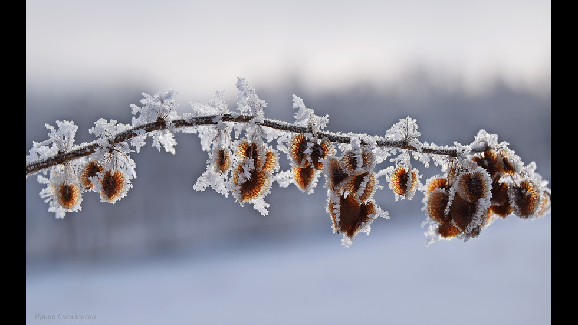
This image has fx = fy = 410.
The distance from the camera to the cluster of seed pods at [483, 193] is 9.3cm.
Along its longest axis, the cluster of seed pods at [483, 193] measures 3.0cm.
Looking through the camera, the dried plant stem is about 8.9cm away.
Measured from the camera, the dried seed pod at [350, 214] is 9.1cm away.
